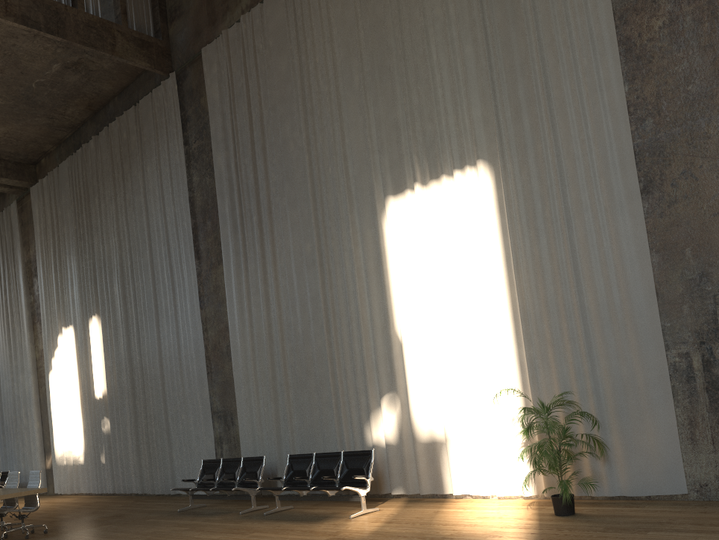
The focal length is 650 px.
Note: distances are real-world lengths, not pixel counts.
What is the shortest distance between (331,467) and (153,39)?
9.92 metres

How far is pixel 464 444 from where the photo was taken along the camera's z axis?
8.59 metres

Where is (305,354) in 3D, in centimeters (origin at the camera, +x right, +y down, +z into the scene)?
(-91, 141, 1086)

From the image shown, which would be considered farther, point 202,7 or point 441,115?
point 202,7

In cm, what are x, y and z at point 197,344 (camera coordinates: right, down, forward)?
(-326, 150, 1309)

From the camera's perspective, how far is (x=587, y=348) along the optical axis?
24.8 ft

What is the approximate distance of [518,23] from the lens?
864cm

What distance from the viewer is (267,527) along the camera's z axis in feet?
26.9

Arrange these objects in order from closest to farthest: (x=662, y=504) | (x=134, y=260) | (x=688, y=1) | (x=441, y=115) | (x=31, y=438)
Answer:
(x=662, y=504)
(x=688, y=1)
(x=441, y=115)
(x=134, y=260)
(x=31, y=438)

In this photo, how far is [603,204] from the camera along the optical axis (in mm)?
7657

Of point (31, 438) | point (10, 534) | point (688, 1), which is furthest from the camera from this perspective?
point (31, 438)

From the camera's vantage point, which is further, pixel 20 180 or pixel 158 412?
pixel 20 180

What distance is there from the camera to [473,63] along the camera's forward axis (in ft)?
29.8

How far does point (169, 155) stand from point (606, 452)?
34.9 ft

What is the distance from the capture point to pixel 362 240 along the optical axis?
10.1m

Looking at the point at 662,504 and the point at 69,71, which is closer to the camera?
the point at 662,504

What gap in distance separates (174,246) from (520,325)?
8.19 meters

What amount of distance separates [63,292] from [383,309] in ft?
36.7

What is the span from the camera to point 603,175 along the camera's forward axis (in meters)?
7.66

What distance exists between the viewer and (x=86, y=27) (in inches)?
522

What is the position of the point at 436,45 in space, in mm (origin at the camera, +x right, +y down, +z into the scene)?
(1053, -3023, 9457)

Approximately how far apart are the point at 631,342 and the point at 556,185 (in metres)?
2.09

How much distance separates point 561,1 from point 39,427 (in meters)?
17.2
